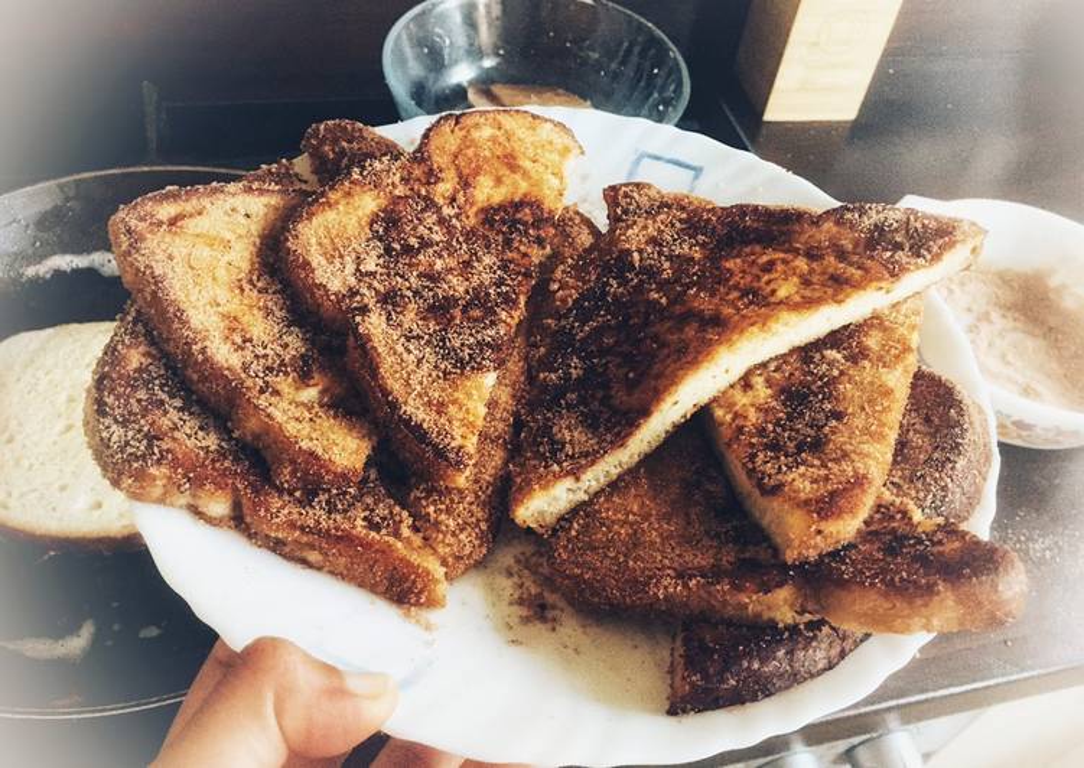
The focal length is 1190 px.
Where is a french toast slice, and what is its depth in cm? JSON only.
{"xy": [744, 572], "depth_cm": 34.2}
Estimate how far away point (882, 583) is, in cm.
32.8
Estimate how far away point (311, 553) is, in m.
0.342
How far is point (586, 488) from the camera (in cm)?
36.0
